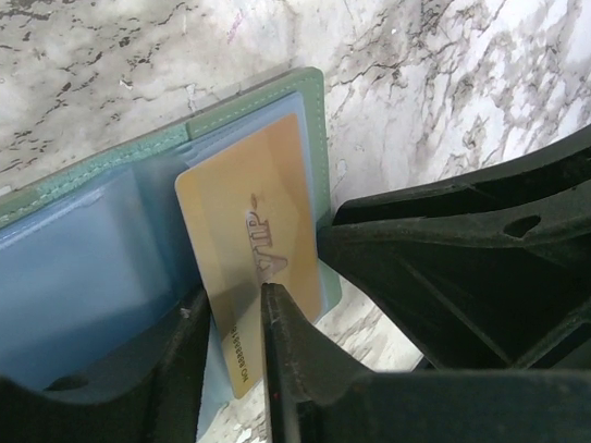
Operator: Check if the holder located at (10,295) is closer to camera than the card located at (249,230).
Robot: yes
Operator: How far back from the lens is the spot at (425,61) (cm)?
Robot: 23.2 cm
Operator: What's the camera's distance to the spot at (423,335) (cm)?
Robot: 17.0 cm
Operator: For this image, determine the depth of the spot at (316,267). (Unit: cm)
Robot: 18.5 cm
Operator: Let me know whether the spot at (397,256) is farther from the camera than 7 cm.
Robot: yes
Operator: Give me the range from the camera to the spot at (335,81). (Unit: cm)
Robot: 18.5 cm
